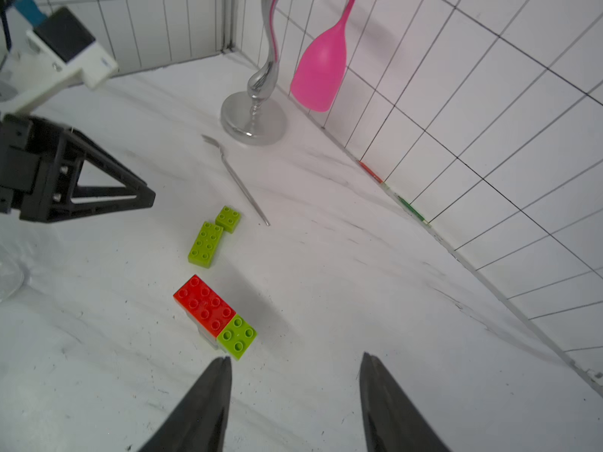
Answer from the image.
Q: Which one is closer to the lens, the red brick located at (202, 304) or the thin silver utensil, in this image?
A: The red brick.
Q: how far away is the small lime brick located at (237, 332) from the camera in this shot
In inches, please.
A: 10.7in.
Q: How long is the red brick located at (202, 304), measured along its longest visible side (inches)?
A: 2.5in.
